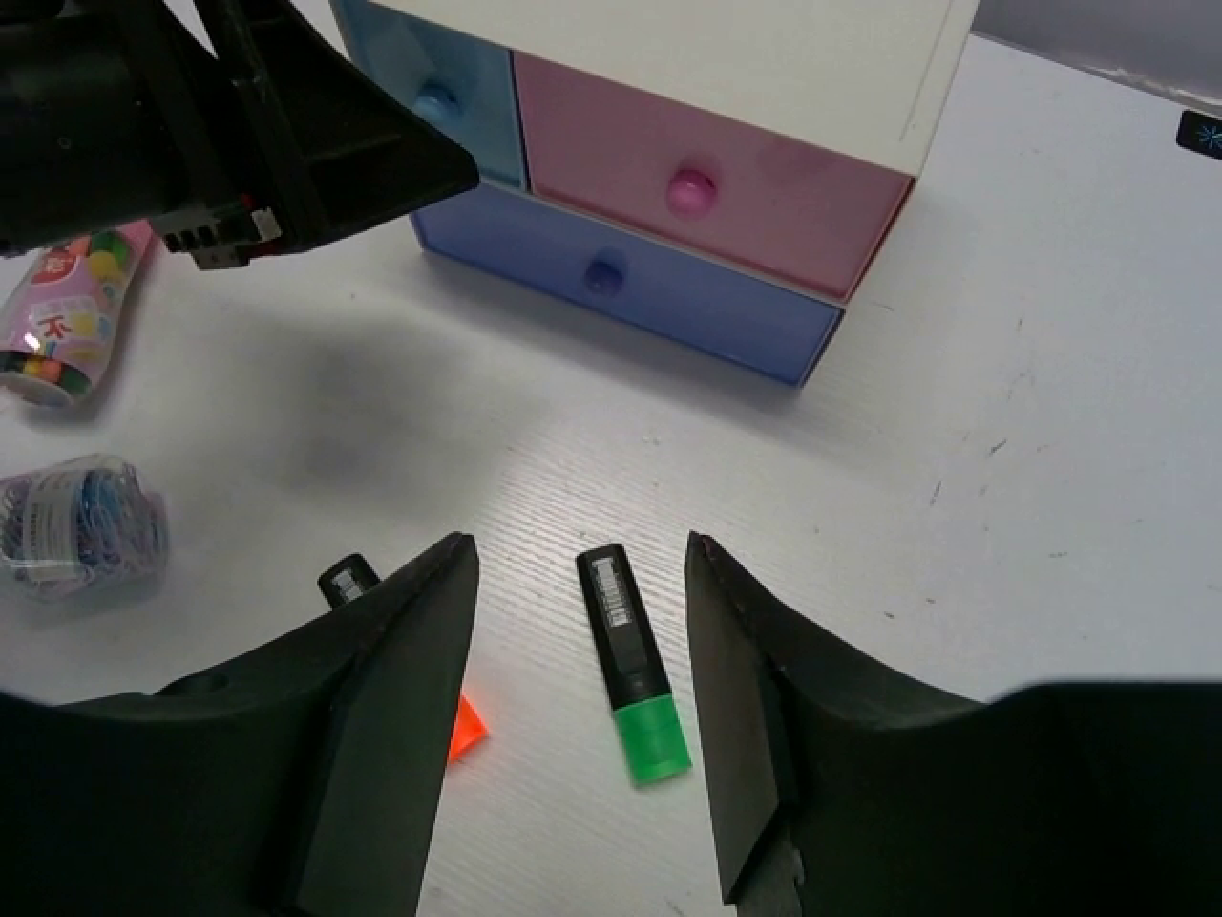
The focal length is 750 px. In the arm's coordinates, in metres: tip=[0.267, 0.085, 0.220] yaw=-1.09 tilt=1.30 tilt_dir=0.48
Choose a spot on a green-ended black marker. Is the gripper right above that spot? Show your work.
Green-ended black marker: pixel (638, 686)
Spot straight below the gripper: (594, 689)
Error right in the image ≈ 0.020 m
Error up in the image ≈ -0.001 m
Image right, in the arm's axes = (cos(yaw), sin(yaw)) = (cos(-1.09), sin(-1.09)) = (0.462, -0.887)
Image up, in the arm's axes = (-sin(yaw), cos(yaw)) = (0.887, 0.462)
Move = error right × image right + error up × image up = 0.020 × (0.462, -0.887) + (-0.001) × (0.887, 0.462) = (0.008, -0.018) m
Goal = tip + move = (0.267, 0.085) + (0.008, -0.018) = (0.275, 0.067) m
Length of the move = √(0.008² + (-0.018)²) = 0.01970 m
Lined up (within 0.02 m)? 0.01970 < 0.02, so yes
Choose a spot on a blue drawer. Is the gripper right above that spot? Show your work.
Blue drawer: pixel (579, 258)
Spot straight below the gripper: (594, 689)
Error right in the image ≈ -0.010 m
Error up in the image ≈ 0.201 m
Image right, in the arm's axes = (cos(yaw), sin(yaw)) = (cos(-1.09), sin(-1.09)) = (0.462, -0.887)
Image up, in the arm's axes = (-sin(yaw), cos(yaw)) = (0.887, 0.462)
Move = error right × image right + error up × image up = -0.010 × (0.462, -0.887) + 0.201 × (0.887, 0.462) = (0.174, 0.102) m
Goal = tip + move = (0.267, 0.085) + (0.174, 0.102) = (0.441, 0.187) m
Length of the move = √(0.174² + 0.102²) = 0.202 m
Lined up (within 0.02 m)? 0.202 ≥ 0.02, so no
